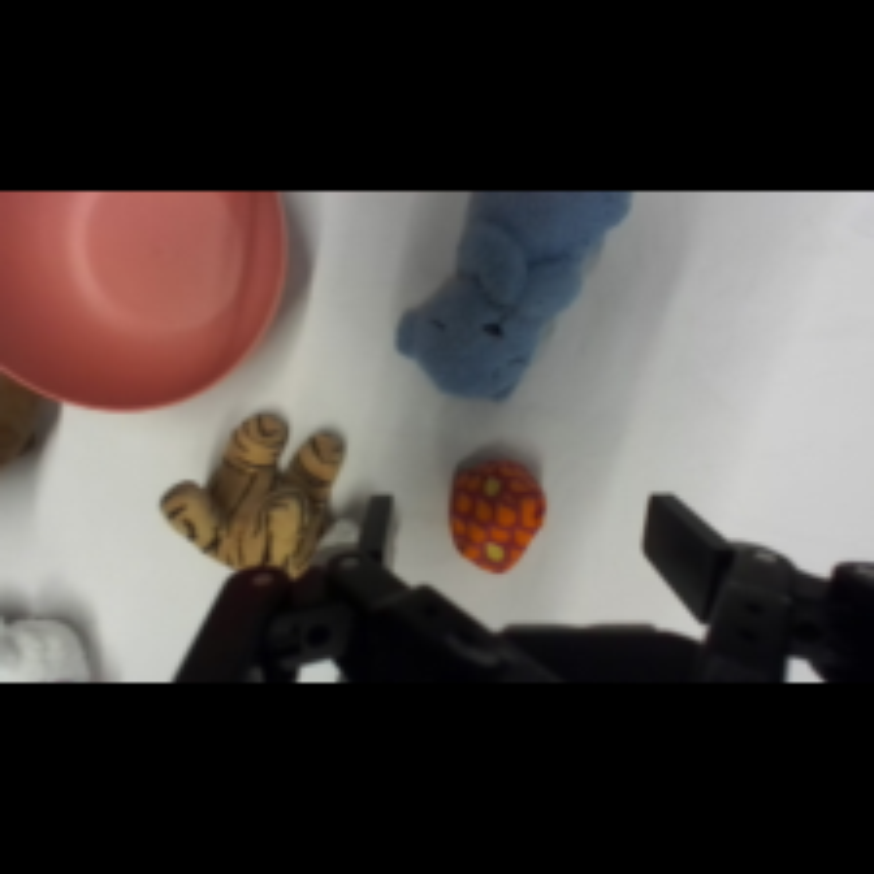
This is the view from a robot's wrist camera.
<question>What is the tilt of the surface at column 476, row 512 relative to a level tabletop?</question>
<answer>approx. 36 deg</answer>
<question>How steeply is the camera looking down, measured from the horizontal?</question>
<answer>approx. 77 deg</answer>
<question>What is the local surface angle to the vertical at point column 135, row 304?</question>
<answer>approx. 88 deg</answer>
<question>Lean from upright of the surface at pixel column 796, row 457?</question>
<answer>approx. 90 deg</answer>
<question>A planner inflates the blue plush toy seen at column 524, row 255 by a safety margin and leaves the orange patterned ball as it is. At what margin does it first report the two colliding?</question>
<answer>approx. 0.04m</answer>
